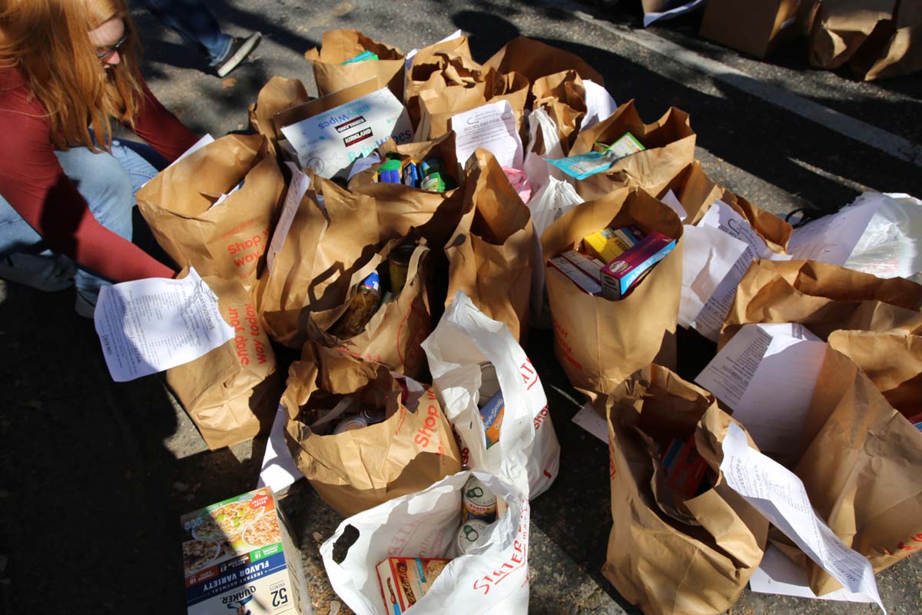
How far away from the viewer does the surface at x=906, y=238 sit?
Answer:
~162.2 centimeters
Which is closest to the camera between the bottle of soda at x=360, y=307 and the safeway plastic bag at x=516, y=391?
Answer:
the safeway plastic bag
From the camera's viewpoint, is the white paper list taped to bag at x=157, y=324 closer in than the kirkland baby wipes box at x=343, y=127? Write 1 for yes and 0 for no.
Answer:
1
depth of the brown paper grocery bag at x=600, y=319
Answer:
~143.3 centimeters
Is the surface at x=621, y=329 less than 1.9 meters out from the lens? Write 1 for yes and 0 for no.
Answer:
1
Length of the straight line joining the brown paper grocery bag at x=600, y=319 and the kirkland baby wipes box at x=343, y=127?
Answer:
~83.7 centimeters
